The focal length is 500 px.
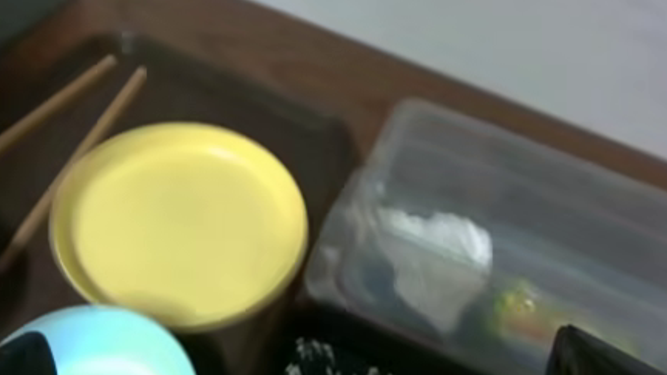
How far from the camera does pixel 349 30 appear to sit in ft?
1.961

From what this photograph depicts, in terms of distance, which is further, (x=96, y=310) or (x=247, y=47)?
(x=247, y=47)

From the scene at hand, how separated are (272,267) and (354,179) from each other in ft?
0.374

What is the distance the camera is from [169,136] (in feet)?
1.372

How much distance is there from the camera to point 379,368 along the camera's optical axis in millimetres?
340

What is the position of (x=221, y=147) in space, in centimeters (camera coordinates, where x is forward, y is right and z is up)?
(42.7, -9.7, 3.5)

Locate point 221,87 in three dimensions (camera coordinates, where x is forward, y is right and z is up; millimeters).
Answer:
(495, -113, 101)

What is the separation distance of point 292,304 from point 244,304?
33 mm

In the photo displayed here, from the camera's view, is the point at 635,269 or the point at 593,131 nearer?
the point at 635,269

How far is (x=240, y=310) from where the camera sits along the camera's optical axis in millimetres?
334

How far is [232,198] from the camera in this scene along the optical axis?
405 mm

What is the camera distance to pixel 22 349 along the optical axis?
7.9cm

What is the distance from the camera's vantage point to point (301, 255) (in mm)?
373

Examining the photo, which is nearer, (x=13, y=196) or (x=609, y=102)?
(x=13, y=196)

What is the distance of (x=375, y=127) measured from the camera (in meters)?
0.510

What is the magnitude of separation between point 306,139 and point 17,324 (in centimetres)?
27.9

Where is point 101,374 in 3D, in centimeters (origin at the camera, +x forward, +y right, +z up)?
(29.2, -14.2, -11.4)

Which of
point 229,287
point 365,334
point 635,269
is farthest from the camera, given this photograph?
point 635,269

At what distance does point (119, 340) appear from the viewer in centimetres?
28.7

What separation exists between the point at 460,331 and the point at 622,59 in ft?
1.125

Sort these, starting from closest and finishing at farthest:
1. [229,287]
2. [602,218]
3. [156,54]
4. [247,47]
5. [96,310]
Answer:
[96,310]
[229,287]
[602,218]
[156,54]
[247,47]

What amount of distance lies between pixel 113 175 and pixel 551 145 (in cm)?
44.0

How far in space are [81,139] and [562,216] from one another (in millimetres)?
401
